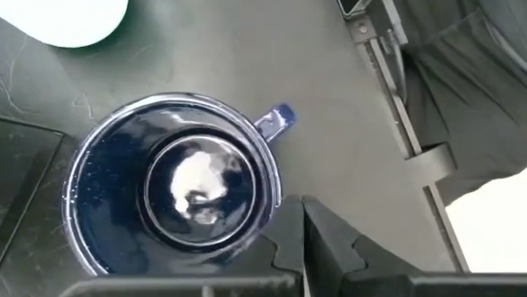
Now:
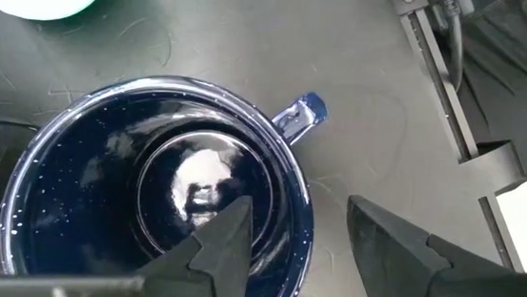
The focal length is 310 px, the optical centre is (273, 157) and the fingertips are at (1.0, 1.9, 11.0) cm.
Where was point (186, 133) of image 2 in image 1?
[185, 137]
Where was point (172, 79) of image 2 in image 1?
[178, 95]
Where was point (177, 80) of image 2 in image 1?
[182, 95]
